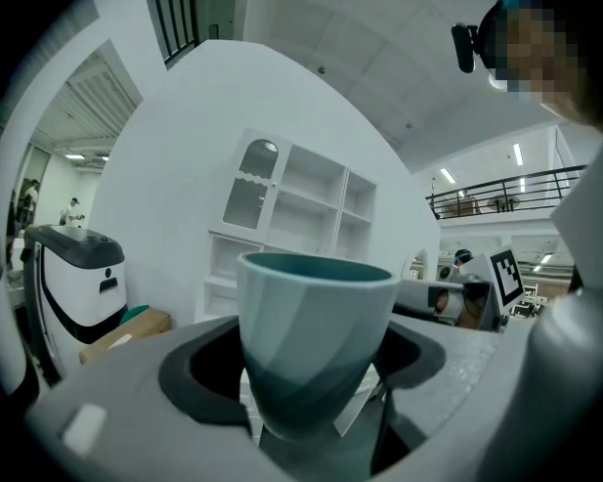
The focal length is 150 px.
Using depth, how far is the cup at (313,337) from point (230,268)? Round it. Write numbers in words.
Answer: Ninety-nine centimetres.
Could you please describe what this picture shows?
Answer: The picture shows a wide-angle view of a bright indoor space in which a teal cup sits between the dark jaws of a gripper, with a white shelving unit, a black and white machine, and an upper level with a railing in the background.
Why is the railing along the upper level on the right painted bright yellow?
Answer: The railing along the upper level on the right is not bright yellow; it is dark.
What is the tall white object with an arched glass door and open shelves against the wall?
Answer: It is a white cabinet with shelving.
